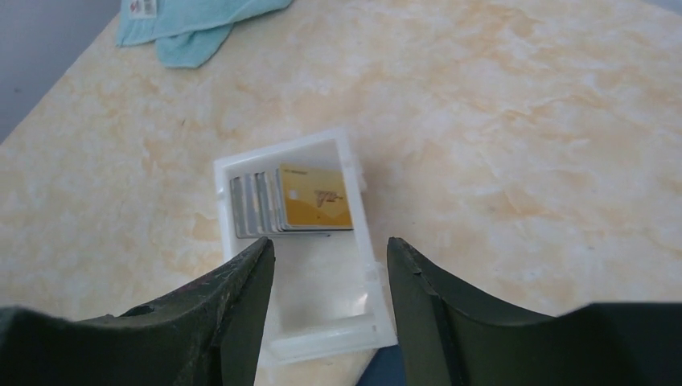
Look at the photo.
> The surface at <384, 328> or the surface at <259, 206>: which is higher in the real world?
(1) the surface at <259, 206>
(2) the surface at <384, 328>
(1) the surface at <259, 206>
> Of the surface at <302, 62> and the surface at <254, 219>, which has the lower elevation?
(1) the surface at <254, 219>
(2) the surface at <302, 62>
(2) the surface at <302, 62>
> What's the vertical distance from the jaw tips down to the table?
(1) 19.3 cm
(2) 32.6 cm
(1) 19.3 cm
